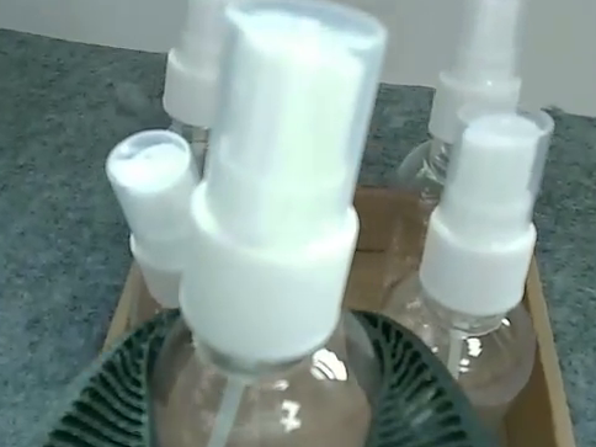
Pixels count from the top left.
Pixel 145,221 vs pixel 99,442, which is nearer the lens?
(1) pixel 145,221
(2) pixel 99,442
(2) pixel 99,442

whether pixel 92,403 is farther from the viewer than pixel 382,123
(1) No
(2) Yes
(1) No

Determine whether pixel 509,16 is positioned farther from the camera than pixel 386,123.
(1) No
(2) Yes
(1) No

How long would a straight line from pixel 509,16 to pixel 145,221 be?
(1) 2 inches
(2) 4 inches
(2) 4 inches

Tell me how far it is between pixel 92,403 and pixel 382,123.
(1) 15 inches
(2) 5 inches
(3) 11 inches
(4) 7 inches
(3) 11 inches

How far does the camera sit from pixel 28,377?
(1) 9 inches
(2) 4 inches
(1) 9 inches

How far is pixel 28,377 located from pixel 386,123?
(1) 16 inches
(2) 30 inches
(3) 9 inches
(3) 9 inches

